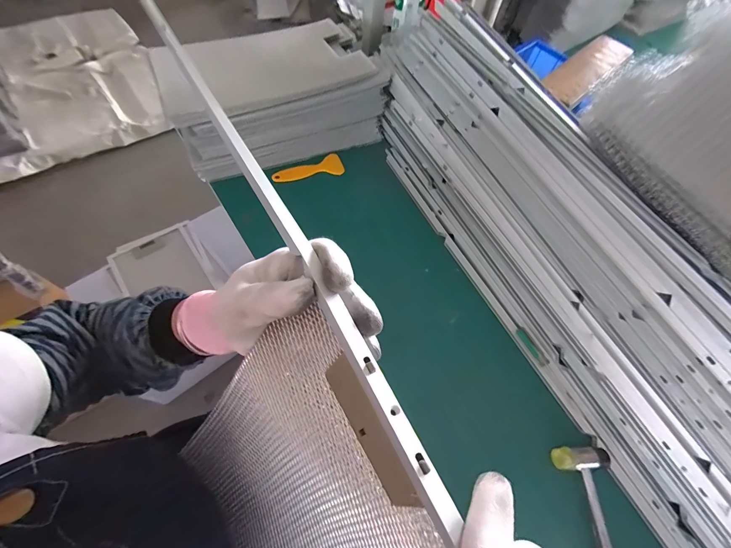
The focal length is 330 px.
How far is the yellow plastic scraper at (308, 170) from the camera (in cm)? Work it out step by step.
Edge pixels: (271, 176), (344, 167)
Actual size ≈ 13.5 cm
Apparent size = √((344 - 271)² + (176 - 167)²) = 74 px
Depth = focal length · actual size / apparent size = 330 · 13.5 / 74 = 60.2 cm
